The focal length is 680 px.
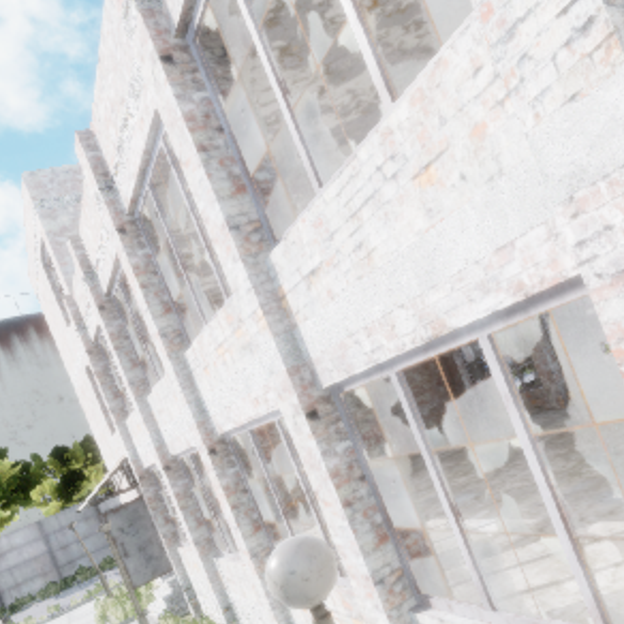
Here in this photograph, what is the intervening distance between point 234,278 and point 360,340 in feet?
6.44

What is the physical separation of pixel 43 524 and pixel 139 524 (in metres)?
24.6

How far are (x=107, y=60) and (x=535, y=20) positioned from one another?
7.44 metres

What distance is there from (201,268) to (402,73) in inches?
324

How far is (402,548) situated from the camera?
6.17m

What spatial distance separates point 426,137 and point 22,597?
4011 cm

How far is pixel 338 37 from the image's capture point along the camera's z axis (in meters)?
8.40

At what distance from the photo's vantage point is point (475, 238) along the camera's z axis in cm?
367

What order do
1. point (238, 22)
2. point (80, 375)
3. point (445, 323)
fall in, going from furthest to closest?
point (80, 375)
point (238, 22)
point (445, 323)

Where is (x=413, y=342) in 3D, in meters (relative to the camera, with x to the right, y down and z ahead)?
(0.71, 0.22, 4.60)

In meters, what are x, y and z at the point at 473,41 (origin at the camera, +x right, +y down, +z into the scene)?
(0.79, -1.29, 3.26)

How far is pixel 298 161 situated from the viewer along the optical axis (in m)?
12.0

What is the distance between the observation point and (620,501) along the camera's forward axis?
8.52m

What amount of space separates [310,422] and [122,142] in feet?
17.1

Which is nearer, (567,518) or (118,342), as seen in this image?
(567,518)

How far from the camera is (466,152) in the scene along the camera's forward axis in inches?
139

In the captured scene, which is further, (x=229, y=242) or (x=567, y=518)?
(x=229, y=242)

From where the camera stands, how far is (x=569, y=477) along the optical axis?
10.8m

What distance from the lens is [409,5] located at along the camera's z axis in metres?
8.18

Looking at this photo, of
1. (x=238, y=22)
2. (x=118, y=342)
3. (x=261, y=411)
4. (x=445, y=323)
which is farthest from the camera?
(x=118, y=342)

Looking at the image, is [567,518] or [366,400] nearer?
[567,518]

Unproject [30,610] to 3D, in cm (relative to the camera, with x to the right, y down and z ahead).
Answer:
(-1288, 1423, 3490)

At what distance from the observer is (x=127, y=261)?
10943 millimetres
